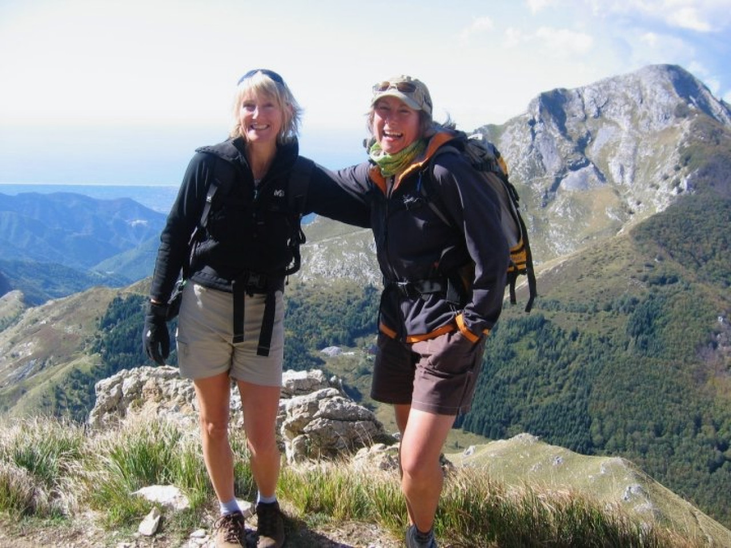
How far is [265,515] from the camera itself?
531cm

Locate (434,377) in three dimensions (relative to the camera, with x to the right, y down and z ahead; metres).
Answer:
(0.52, 0.79, 4.51)

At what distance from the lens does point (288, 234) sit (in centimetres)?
504

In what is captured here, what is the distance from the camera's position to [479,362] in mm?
4680

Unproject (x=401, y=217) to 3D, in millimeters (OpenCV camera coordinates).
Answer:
(287, -450, 4699)

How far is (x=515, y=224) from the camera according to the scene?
4.90 metres

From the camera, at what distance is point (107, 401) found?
1215 cm

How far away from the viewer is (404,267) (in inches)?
186

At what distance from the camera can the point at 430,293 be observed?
4.68 metres

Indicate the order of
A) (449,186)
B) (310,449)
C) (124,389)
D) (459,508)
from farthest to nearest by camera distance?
(124,389), (310,449), (459,508), (449,186)

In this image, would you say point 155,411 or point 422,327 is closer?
point 422,327

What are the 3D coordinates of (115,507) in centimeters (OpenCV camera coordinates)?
(-238, 222, 564)

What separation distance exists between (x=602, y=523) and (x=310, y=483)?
2796 millimetres

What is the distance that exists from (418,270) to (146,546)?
11.1 feet

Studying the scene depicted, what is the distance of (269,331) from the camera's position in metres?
5.01

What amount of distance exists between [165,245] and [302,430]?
5.27 metres

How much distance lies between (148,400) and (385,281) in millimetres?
8121

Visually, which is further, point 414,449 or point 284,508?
point 284,508

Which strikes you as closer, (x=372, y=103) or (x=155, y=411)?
(x=372, y=103)

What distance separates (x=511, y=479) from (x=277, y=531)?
12.6 feet

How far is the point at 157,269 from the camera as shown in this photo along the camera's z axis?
16.3ft

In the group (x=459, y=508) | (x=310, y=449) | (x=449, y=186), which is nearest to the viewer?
(x=449, y=186)

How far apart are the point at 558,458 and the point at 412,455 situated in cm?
3832
